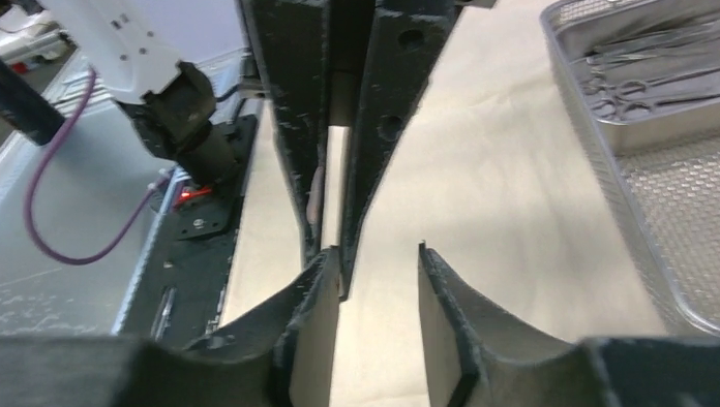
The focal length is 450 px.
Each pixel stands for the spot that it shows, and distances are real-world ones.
Operator: What's the length of the vector from pixel <442, 69> to pixel <396, 34>?
Robot: approx. 445 mm
Operator: Tell me the distance from the camera to pixel <519, 148>.
Robot: approx. 419 mm
Operator: For pixel <125, 151> and pixel <429, 123>, whose distance to the camera is larger?
Robot: pixel <125, 151>
Operator: What's the length of the vector from pixel <125, 151> to pixel <32, 304>?
Robot: approx. 248 mm
Operator: How much distance lies between pixel <519, 148> and pixel <116, 343>, point to point?
Robot: approx. 426 mm
Operator: distance from camera to pixel <396, 34>?
Robot: approx. 121 mm
Operator: Work out how far pixel <442, 69> is from the camera's viewpoint.
Robot: approx. 541 mm
Operator: What's the distance to pixel <116, 343> from the camera position?
Robot: approx. 35 mm
